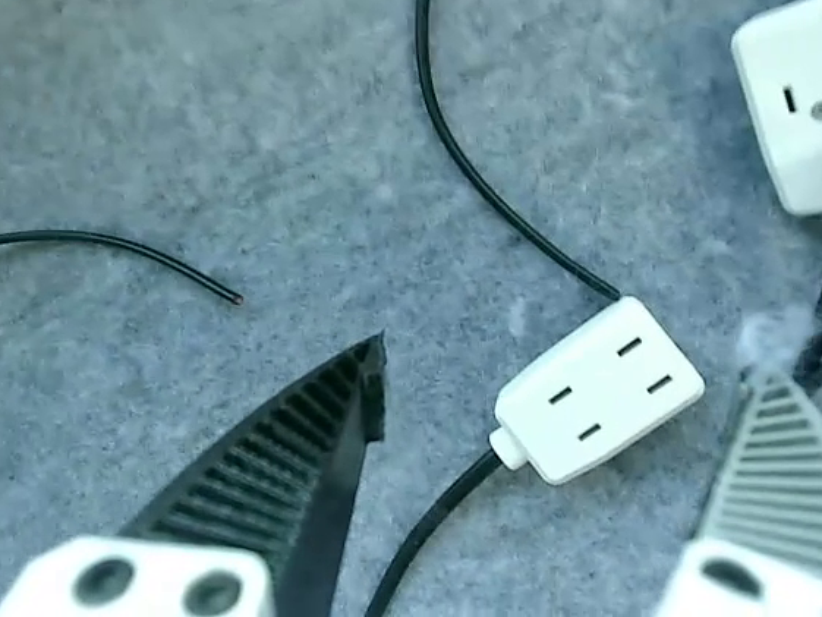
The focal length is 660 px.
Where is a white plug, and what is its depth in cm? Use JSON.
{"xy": [616, 378], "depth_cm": 16.6}
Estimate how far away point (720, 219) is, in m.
0.18
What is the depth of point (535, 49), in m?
0.19
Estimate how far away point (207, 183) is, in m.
0.21
